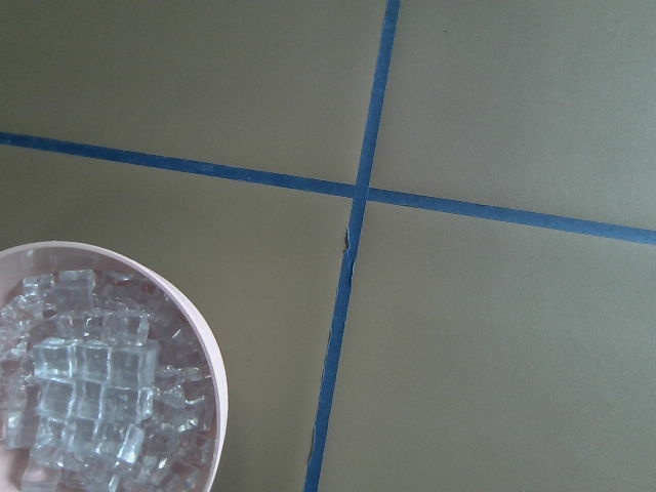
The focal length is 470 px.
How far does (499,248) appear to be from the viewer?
1.157 feet

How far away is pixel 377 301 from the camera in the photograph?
357 millimetres

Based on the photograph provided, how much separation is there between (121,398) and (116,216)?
144 mm

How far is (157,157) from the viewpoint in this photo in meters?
0.376

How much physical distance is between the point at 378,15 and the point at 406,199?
0.145 m

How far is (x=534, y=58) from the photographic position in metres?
0.358

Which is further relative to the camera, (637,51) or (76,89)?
(76,89)

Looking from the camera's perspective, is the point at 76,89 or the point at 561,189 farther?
the point at 76,89

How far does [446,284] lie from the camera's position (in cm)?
35.4

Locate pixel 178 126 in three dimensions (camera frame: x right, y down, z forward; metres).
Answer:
(-0.119, -0.094, 0.376)

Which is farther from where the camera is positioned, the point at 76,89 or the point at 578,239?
the point at 76,89

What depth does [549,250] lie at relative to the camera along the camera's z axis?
1.148 feet

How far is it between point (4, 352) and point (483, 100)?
38.8cm

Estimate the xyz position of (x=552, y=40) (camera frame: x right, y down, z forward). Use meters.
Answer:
(0.169, -0.154, 0.357)

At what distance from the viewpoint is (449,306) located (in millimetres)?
353

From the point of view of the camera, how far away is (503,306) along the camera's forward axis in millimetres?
350

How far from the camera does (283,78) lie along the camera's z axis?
0.371 m

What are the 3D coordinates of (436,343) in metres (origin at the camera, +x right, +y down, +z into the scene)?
(0.079, 0.074, 0.353)

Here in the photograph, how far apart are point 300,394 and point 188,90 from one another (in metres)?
0.253

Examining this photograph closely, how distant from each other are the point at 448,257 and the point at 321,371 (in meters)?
0.128

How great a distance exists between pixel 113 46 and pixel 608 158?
395 millimetres
